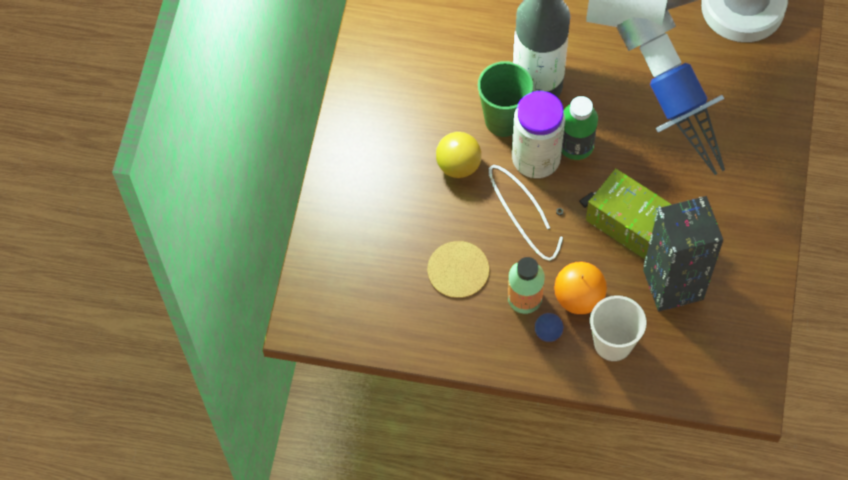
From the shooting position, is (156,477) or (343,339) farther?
(156,477)

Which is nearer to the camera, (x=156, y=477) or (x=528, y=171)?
(x=528, y=171)

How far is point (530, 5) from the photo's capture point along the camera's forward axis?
7.697 ft

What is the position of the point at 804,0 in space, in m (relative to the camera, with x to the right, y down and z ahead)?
(0.585, -0.369, 2.607)

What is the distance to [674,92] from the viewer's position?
7.674ft

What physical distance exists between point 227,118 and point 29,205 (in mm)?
1230

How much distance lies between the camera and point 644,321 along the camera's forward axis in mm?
2297

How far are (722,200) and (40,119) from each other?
5.464ft

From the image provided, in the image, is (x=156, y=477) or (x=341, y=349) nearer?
(x=341, y=349)

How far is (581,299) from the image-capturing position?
92.06 inches

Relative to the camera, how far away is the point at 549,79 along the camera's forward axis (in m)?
2.471

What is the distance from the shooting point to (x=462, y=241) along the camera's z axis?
8.012 feet

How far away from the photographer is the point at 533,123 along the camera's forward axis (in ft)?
7.745

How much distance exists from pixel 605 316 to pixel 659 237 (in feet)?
0.487

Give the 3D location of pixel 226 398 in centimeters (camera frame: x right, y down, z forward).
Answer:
(-31.2, 25.0, 267.7)

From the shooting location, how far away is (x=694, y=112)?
2364mm

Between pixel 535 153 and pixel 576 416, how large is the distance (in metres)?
0.973
